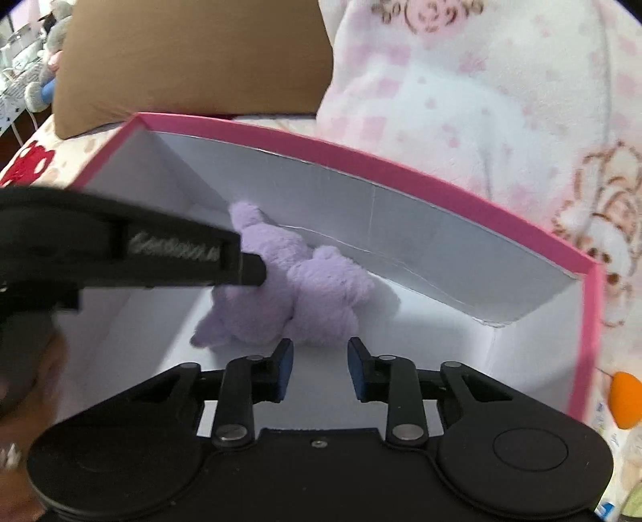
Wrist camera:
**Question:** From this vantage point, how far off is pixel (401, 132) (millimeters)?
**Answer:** 141mm.

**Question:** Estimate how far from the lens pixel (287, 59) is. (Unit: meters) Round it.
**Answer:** 0.20m.

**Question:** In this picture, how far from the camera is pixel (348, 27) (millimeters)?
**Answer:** 134mm.

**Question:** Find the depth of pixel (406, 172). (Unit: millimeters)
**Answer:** 113mm.

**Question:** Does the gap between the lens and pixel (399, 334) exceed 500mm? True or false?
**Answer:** False.

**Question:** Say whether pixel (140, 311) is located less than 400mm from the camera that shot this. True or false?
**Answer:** True.

